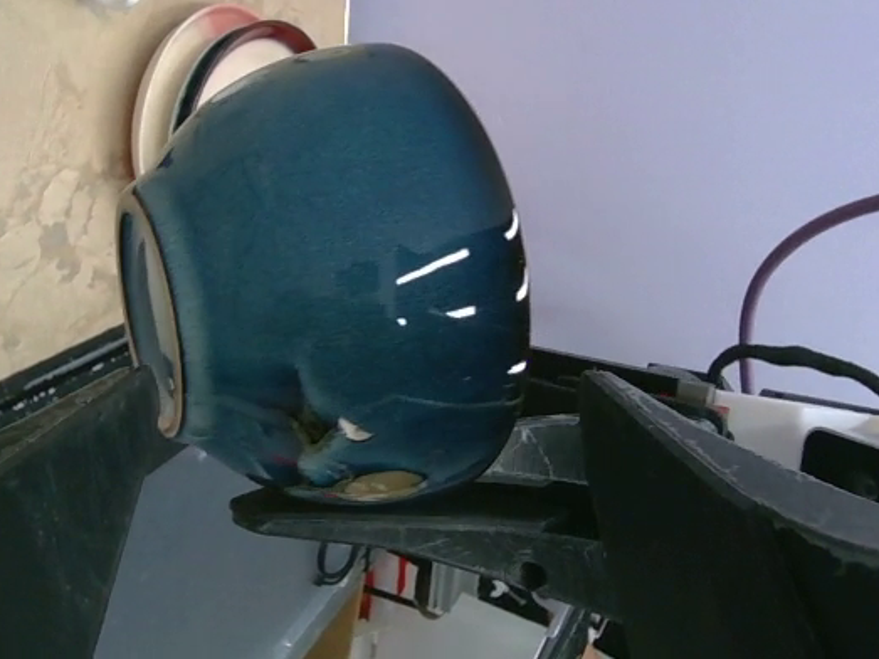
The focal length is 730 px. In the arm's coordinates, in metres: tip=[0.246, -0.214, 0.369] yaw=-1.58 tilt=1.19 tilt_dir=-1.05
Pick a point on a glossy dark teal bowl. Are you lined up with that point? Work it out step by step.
Glossy dark teal bowl: at (325, 279)
Going straight down, the gripper lands at: (365, 378)
Error right in the picture ~ -0.003 m
Error up in the picture ~ 0.022 m
Picture right, in the arm's axes = (cos(yaw), sin(yaw)) = (cos(-1.58), sin(-1.58)) = (-0.009, -1.000)
Picture up, in the arm's axes = (-sin(yaw), cos(yaw)) = (1.000, -0.009)
Move = error right * picture right + error up * picture up = -0.003 * (-0.009, -1.000) + 0.022 * (1.000, -0.009) = (0.022, 0.003) m
Target = tip + move = (0.246, -0.214) + (0.022, 0.003) = (0.268, -0.211) m
Distance to move = sqrt(0.022**2 + 0.003**2) = 0.022 m
Lined up (within 0.02 m)? 0.022 >= 0.02, so no
